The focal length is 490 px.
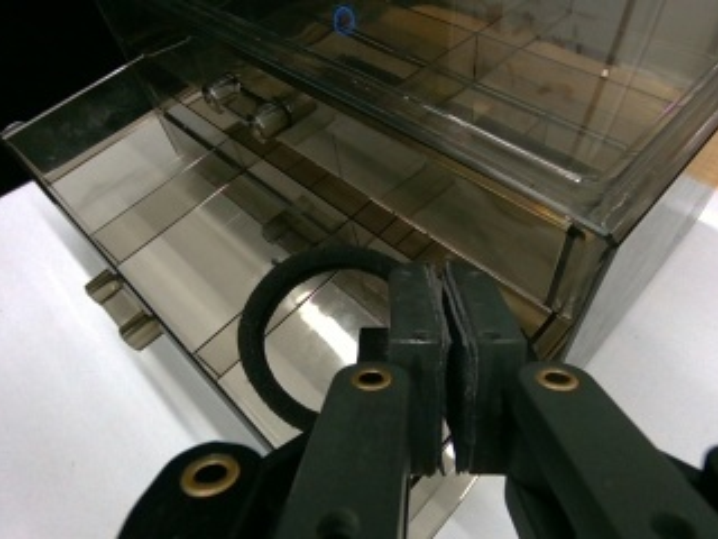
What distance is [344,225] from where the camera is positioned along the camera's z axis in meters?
0.173

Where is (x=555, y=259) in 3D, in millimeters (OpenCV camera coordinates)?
(40, -2, 97)

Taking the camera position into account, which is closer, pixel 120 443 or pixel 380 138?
pixel 380 138

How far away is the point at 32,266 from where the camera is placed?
0.255 m

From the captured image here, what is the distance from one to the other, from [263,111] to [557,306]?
0.329 feet

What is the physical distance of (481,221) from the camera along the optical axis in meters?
0.110

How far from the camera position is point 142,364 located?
20.9 cm

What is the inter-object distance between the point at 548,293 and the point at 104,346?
0.191m

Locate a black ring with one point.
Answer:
(259, 326)

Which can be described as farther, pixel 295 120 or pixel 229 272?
pixel 229 272

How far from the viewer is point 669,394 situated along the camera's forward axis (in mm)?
167

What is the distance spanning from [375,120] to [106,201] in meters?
0.215

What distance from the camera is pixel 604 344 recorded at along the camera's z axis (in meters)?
0.182

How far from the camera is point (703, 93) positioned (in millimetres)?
103

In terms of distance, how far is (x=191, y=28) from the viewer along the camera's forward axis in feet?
0.541

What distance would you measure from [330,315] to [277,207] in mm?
54

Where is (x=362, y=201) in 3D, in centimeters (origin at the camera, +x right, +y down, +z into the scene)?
(0.1, -2.1, 15.0)

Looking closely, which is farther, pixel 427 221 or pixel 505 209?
pixel 427 221
